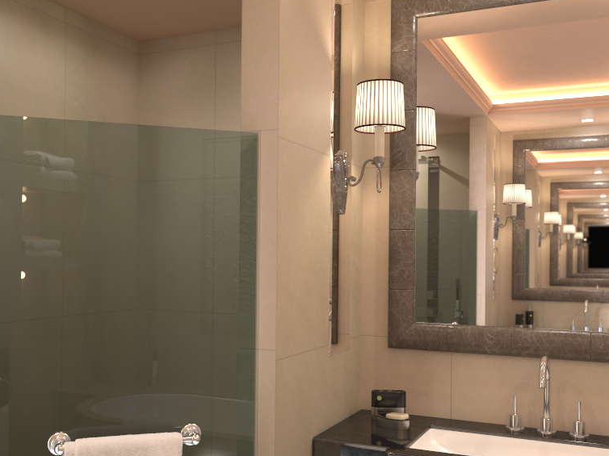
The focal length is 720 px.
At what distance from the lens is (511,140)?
2544mm

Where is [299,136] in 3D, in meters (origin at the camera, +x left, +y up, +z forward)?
(0.02, 0.28, 2.20)

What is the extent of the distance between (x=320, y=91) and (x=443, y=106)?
53 centimetres

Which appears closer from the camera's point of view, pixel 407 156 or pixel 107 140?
pixel 407 156

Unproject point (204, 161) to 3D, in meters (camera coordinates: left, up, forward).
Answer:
(0.73, 0.49, 5.25)

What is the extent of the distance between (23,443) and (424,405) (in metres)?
3.07

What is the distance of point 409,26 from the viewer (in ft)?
8.81

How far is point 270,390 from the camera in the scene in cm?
204

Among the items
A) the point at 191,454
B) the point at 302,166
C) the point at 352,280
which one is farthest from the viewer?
the point at 191,454

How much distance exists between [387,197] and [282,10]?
2.96 feet

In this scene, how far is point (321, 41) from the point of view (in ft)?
7.80

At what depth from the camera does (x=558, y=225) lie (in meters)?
2.47

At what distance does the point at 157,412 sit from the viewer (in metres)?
4.79

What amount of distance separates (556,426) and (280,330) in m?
1.07

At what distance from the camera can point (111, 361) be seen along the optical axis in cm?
490

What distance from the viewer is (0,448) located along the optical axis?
4.51m

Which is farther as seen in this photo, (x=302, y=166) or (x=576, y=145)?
(x=576, y=145)

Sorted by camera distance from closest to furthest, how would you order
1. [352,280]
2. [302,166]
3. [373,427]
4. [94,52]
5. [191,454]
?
[302,166]
[373,427]
[352,280]
[94,52]
[191,454]

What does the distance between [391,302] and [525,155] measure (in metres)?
0.70

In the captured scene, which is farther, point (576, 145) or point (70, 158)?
point (70, 158)

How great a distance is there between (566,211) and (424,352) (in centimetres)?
70

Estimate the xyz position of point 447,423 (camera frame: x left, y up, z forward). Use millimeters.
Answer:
(-501, -685, 2523)

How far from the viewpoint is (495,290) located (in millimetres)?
2544
